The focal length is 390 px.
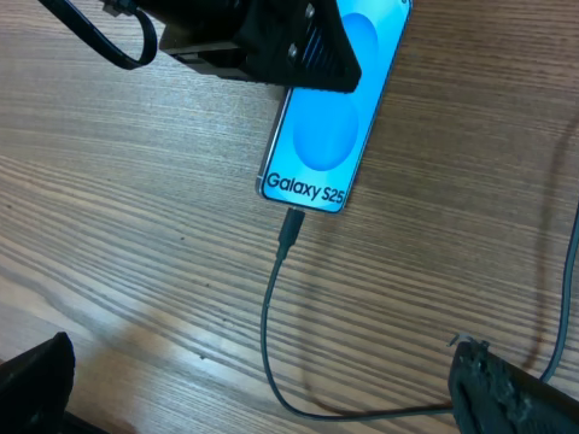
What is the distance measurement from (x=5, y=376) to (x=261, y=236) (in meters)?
0.231

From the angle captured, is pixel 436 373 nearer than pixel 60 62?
Yes

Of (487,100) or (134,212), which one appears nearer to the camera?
(487,100)

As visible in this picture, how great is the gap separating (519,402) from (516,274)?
202mm

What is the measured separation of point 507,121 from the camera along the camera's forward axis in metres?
0.246

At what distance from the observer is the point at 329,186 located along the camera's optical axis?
10.70 inches

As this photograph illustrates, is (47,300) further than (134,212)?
Yes

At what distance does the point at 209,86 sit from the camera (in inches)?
11.82

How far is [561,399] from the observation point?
0.227ft

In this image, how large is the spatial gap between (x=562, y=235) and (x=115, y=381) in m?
0.365

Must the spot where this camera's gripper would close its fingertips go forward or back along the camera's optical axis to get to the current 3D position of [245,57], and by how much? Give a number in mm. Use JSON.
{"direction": "forward", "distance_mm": 80}

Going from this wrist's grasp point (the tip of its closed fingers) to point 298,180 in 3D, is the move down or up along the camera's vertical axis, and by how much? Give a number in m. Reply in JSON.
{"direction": "up", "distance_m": 0.061}

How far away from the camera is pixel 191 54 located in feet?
0.645

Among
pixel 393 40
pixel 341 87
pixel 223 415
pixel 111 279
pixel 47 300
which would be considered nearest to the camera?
pixel 341 87

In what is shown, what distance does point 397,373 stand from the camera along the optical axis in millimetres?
274

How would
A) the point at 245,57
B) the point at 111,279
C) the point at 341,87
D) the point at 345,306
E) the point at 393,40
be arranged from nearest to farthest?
the point at 245,57 < the point at 341,87 < the point at 393,40 < the point at 345,306 < the point at 111,279

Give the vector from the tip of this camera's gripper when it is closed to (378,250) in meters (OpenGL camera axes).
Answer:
(0.067, 0.012, -0.178)

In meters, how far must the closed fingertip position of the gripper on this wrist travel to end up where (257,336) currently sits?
0.217

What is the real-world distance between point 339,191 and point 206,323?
15.2 cm

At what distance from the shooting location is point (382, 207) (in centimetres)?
27.0

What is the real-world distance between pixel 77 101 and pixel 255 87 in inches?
6.73

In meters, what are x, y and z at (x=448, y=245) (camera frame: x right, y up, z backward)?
(0.102, -0.018, -0.260)

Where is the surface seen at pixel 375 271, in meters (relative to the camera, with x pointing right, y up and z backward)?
(0.059, -0.038, -0.274)

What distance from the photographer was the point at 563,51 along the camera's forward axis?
0.236 meters

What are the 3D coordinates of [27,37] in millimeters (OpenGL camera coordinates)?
(-248, 170, -350)

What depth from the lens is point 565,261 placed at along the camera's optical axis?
242 millimetres

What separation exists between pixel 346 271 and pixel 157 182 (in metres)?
0.169
